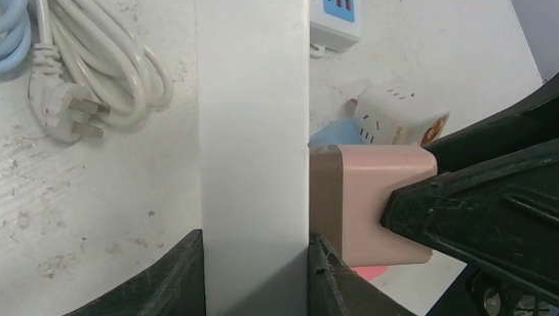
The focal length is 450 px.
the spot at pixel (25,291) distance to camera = 0.25 m.
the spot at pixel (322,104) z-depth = 0.40 m.
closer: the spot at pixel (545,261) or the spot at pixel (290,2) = The spot at pixel (290,2).
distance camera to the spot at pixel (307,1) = 0.12 m.
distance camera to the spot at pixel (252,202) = 0.12 m.
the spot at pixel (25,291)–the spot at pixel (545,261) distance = 0.26 m.
